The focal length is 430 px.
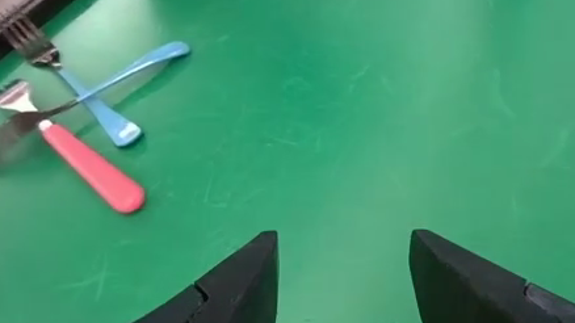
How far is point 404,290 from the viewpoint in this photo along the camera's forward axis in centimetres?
20.9

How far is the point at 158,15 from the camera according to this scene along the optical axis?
39.3 centimetres

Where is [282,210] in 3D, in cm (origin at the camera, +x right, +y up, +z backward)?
(-0.3, -2.9, -24.9)

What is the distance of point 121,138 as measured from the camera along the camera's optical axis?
29.9 centimetres

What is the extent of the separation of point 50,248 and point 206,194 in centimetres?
9.9

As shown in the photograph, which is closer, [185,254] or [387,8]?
[185,254]

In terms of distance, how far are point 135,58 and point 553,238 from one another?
32.6 centimetres

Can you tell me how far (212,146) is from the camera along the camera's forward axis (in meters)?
0.288

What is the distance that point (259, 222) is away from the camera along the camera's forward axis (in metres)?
0.247

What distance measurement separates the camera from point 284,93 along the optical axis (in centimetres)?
30.7

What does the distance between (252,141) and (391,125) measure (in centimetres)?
9.2

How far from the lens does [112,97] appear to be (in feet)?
1.095

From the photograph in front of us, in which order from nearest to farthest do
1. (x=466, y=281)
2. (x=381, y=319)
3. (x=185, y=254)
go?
(x=466, y=281), (x=381, y=319), (x=185, y=254)

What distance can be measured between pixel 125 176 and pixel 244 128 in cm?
8.3

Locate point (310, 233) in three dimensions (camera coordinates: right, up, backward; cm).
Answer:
(1.3, -4.0, -23.7)

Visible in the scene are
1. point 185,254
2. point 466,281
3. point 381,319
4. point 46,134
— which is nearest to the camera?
point 466,281

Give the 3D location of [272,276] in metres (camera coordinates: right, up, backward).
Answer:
(-0.003, -0.025, -0.091)

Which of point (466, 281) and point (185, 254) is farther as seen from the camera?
point (185, 254)

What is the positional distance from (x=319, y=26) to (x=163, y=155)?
6.39 inches

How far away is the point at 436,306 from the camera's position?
0.087 meters

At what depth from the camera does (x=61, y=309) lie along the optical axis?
0.234 meters

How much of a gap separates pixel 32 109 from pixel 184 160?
0.407 feet

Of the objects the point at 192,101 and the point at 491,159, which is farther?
the point at 192,101
